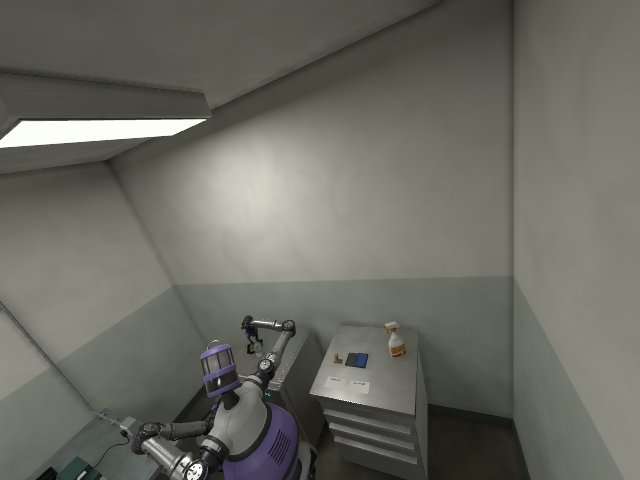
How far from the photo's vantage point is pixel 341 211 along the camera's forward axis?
165.2 centimetres

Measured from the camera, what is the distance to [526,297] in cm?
123.5

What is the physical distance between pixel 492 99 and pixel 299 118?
995mm

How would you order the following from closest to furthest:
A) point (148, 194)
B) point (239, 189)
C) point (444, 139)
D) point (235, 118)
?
1. point (444, 139)
2. point (235, 118)
3. point (239, 189)
4. point (148, 194)

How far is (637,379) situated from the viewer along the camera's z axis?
54.0cm

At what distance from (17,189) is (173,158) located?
3.591 feet

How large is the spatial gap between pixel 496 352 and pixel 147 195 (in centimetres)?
313.3

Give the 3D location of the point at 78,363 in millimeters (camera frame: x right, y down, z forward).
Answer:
(-1982, 1013, 2014)

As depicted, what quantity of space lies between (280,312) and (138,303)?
1443mm

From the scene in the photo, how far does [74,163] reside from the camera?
2.089 m

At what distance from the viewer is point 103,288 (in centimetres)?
220.9

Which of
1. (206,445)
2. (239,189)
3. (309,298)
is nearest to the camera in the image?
(206,445)

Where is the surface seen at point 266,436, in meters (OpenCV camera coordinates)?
(-0.262, 0.962, 1.202)

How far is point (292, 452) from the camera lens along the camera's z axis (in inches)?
48.75

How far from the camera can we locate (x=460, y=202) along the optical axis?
136.5 cm

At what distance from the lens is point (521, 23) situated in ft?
3.085

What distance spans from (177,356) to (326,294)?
1.992m

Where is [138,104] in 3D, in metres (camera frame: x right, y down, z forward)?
(-0.752, -0.561, 1.017)

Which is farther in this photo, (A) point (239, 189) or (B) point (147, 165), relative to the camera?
(B) point (147, 165)

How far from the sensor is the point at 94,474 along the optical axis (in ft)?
4.814

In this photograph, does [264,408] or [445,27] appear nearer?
[445,27]

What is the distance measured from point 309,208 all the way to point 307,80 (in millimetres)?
762

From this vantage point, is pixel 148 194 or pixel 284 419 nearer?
pixel 284 419
